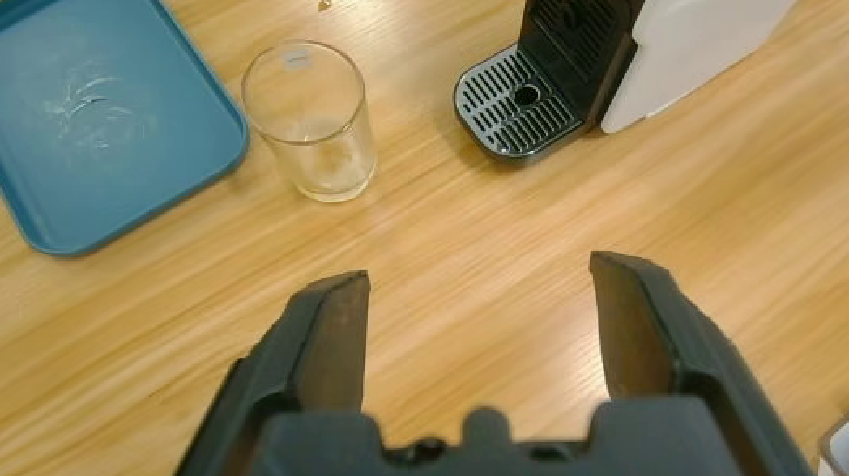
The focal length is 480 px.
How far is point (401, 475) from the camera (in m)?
0.05
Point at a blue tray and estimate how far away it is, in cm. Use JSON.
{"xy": [98, 117], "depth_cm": 36.0}
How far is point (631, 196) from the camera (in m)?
0.37
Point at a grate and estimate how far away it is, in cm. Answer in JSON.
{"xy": [516, 114], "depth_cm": 35.8}
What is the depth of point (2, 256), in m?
0.33
